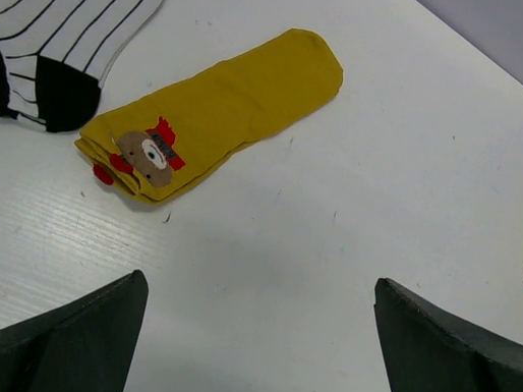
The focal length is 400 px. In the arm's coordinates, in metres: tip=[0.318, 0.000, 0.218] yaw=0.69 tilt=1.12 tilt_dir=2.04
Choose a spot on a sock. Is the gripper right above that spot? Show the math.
Sock: pixel (158, 146)
Where the gripper would land: (169, 300)
Offset right in the picture ≈ -0.020 m
Offset up in the picture ≈ 0.129 m
Picture right, in the arm's axes = (cos(yaw), sin(yaw)) = (cos(0.69), sin(0.69)) = (0.771, 0.637)
Picture up, in the arm's axes = (-sin(yaw), cos(yaw)) = (-0.637, 0.771)
Move = offset right · picture right + offset up · picture up = -0.020 · (0.771, 0.637) + 0.129 · (-0.637, 0.771) = (-0.098, 0.087) m
Target = tip + move = (0.318, 0.000) + (-0.098, 0.087) = (0.220, 0.087) m
Length of the move = √((-0.098)² + 0.087²) = 0.131 m
Lined up (within 0.02 m)? 0.131 ≥ 0.02, so no
